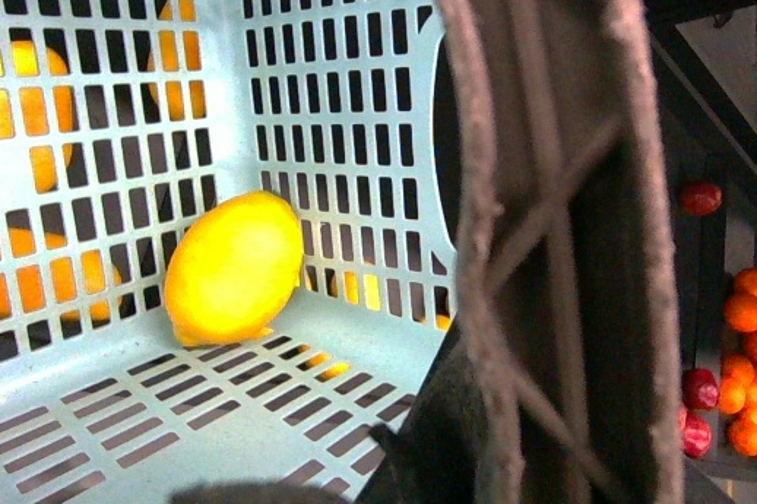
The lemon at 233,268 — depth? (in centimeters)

30.3 cm

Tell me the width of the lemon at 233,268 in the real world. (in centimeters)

7.1 cm

